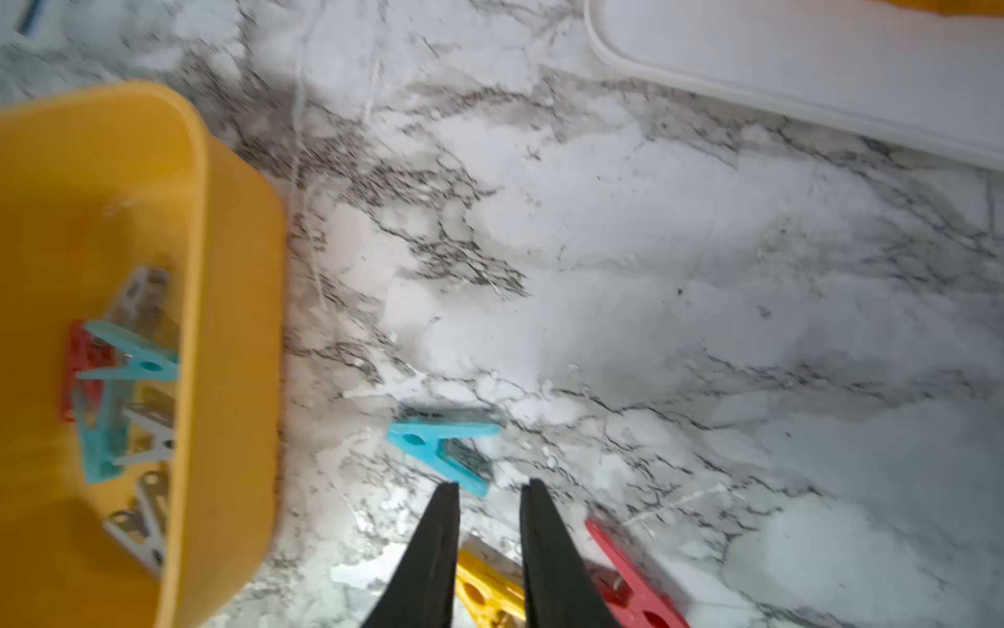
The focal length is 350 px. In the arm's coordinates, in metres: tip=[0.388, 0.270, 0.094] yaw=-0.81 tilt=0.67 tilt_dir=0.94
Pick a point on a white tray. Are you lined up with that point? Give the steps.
White tray: at (880, 70)
Spot straight below the gripper: (514, 448)
Gap right in the image ≈ 0.178 m
Gap up in the image ≈ 0.166 m
Image right, in the arm's axes = (cos(yaw), sin(yaw)) = (cos(-0.81), sin(-0.81)) = (0.689, -0.724)
Image up, in the arm's axes = (-sin(yaw), cos(yaw)) = (0.724, 0.689)
Move = gap right · image right + gap up · image up = 0.178 · (0.689, -0.724) + 0.166 · (0.724, 0.689) = (0.243, -0.014) m
New position = tip + move = (0.388, 0.270) + (0.243, -0.014) = (0.631, 0.256) m
Length of the move = √(0.243² + (-0.014)²) = 0.243 m
Lined up (within 0.02 m)? 0.243 ≥ 0.02, so no
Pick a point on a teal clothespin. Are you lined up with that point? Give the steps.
Teal clothespin: at (420, 437)
Spot straight below the gripper: (514, 448)
Gap right in the image ≈ -0.047 m
Gap up in the image ≈ 0.005 m
Image right, in the arm's axes = (cos(yaw), sin(yaw)) = (cos(-0.81), sin(-0.81)) = (0.689, -0.724)
Image up, in the arm's axes = (-sin(yaw), cos(yaw)) = (0.724, 0.689)
Move = gap right · image right + gap up · image up = -0.047 · (0.689, -0.724) + 0.005 · (0.724, 0.689) = (-0.029, 0.037) m
New position = tip + move = (0.388, 0.270) + (-0.029, 0.037) = (0.359, 0.307) m
Length of the move = √((-0.029)² + 0.037²) = 0.047 m
Lined up (within 0.02 m)? 0.047 ≥ 0.02, so no
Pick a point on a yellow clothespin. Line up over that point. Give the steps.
Yellow clothespin: at (489, 594)
Spot straight below the gripper: (514, 448)
Gap right in the image ≈ -0.011 m
Gap up in the image ≈ -0.056 m
Image right, in the arm's axes = (cos(yaw), sin(yaw)) = (cos(-0.81), sin(-0.81)) = (0.689, -0.724)
Image up, in the arm's axes = (-sin(yaw), cos(yaw)) = (0.724, 0.689)
Move = gap right · image right + gap up · image up = -0.011 · (0.689, -0.724) + (-0.056) · (0.724, 0.689) = (-0.048, -0.031) m
New position = tip + move = (0.388, 0.270) + (-0.048, -0.031) = (0.340, 0.239) m
Length of the move = √((-0.048)² + (-0.031)²) = 0.057 m
Already lined up (within 0.02 m)? 0.057 ≥ 0.02, so no
